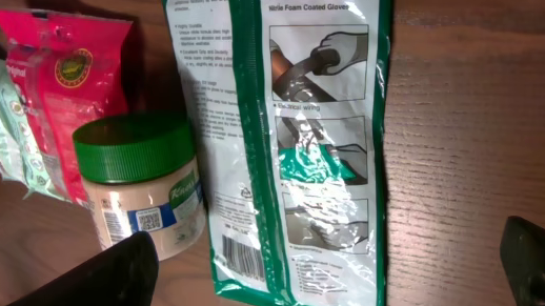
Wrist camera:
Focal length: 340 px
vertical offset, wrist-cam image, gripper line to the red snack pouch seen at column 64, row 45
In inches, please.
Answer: Up: 1.1 inches
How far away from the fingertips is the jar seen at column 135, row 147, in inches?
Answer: 5.4 inches
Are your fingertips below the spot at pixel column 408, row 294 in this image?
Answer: No
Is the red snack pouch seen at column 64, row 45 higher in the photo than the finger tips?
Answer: Yes
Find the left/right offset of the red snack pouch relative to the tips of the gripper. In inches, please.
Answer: Left: 6.8 inches
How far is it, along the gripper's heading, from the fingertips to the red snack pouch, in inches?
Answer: 6.2 inches
